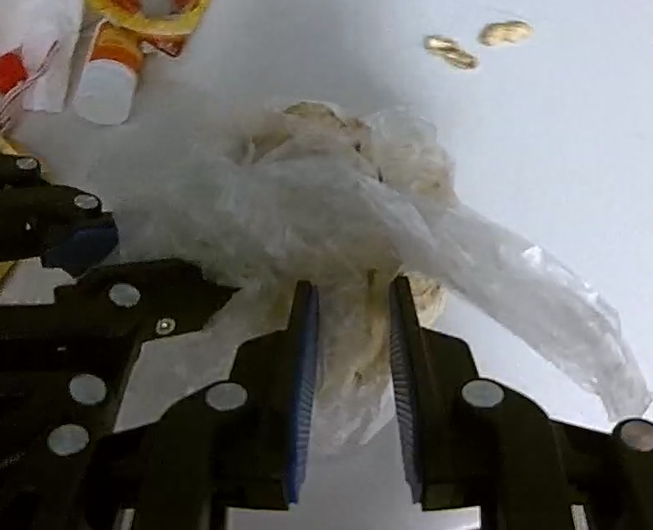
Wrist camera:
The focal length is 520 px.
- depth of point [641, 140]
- 234 mm.
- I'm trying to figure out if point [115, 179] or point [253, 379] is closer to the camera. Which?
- Point [253, 379].
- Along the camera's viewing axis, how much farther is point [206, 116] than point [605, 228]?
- 75 mm.
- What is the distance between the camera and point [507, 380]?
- 223 mm.
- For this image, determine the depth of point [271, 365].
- 92 mm.
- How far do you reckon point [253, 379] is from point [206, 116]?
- 250 mm.
